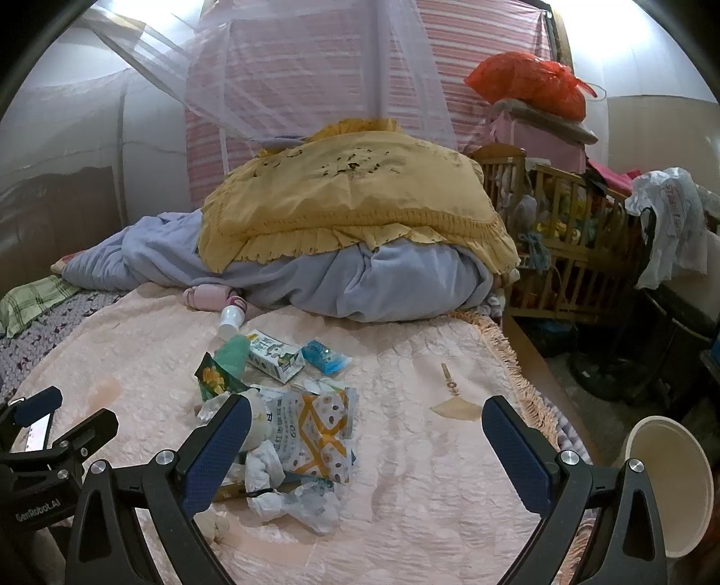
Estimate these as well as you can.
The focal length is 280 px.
depth excess of the point at (145,168) over the point at (529,322): 21.2 cm.
the point at (257,432) distance from lens: 23.0 cm.
wooden crib (x, y): (572,243)
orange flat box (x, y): No orange flat box in view.
